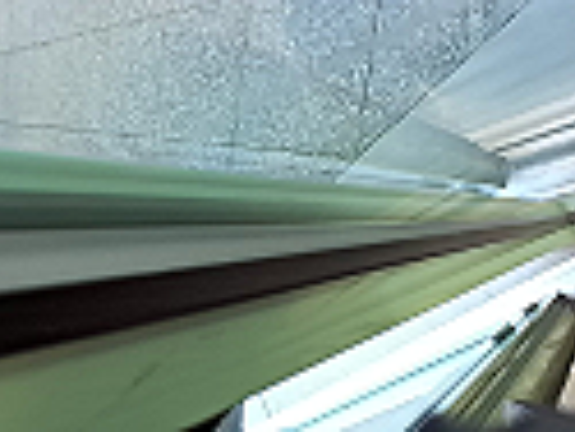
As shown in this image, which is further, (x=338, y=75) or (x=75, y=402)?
(x=338, y=75)

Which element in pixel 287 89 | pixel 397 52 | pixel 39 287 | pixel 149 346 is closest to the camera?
pixel 39 287

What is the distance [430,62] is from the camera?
941 millimetres

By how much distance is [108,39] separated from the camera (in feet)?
5.382

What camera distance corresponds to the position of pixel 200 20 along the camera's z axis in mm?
1353

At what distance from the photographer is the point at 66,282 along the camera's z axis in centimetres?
11.2

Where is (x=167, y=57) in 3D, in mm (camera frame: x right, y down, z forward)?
(-410, -550, 1469)

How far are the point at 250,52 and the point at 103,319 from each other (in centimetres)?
124.9

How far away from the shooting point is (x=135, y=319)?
123 mm

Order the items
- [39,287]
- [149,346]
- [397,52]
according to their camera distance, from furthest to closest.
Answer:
1. [397,52]
2. [149,346]
3. [39,287]

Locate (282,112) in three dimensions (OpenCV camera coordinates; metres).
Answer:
(-0.012, -0.298, 1.202)

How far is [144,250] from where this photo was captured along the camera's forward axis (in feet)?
0.451

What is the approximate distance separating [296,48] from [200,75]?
0.402 meters

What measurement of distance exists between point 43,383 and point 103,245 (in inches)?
1.57

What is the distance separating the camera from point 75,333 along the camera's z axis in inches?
4.32

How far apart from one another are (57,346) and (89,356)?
0.034ft

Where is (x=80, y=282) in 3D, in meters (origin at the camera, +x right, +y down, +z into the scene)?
(-0.054, 0.018, 0.113)

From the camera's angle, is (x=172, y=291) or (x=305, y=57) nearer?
(x=172, y=291)

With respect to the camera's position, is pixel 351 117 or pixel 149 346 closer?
pixel 149 346

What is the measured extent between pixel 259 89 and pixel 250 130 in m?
0.128

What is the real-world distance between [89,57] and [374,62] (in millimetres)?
1252

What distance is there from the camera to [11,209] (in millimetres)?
122

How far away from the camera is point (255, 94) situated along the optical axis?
125.7 cm
